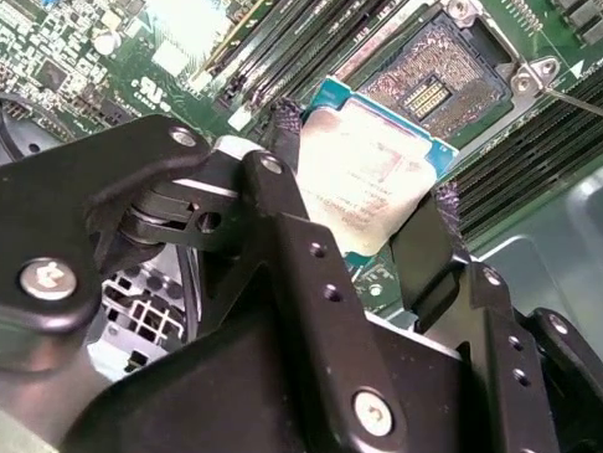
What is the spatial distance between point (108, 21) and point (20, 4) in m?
0.038

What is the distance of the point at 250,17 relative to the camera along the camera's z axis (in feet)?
0.669

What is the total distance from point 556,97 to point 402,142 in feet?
0.401

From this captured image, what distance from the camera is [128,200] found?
8.9 centimetres

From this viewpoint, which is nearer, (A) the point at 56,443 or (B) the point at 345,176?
(A) the point at 56,443

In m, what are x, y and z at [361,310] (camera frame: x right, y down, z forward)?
(0.010, 0.013, 0.078)

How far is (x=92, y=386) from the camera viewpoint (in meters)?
0.064

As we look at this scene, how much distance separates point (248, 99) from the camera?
220mm

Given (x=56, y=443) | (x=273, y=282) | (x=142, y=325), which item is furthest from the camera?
(x=142, y=325)

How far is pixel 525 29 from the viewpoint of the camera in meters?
0.201

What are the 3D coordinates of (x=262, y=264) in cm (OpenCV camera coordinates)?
(-0.7, 0.7, 8.9)

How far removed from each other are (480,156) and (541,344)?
14.8 centimetres

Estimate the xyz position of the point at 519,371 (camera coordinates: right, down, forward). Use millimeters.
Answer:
(38, 25, 85)

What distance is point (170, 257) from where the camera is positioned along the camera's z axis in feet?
1.014

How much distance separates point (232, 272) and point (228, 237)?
0.011m

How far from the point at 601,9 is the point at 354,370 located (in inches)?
8.02

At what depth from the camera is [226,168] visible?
4.39 inches

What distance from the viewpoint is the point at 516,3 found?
19.5 cm

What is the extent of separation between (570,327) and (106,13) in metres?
0.207

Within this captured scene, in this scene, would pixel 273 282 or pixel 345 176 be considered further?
pixel 345 176

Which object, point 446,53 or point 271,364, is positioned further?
point 446,53

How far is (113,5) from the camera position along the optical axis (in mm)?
207

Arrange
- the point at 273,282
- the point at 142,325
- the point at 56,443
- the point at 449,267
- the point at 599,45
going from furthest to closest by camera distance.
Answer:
the point at 142,325 > the point at 599,45 > the point at 449,267 > the point at 273,282 > the point at 56,443
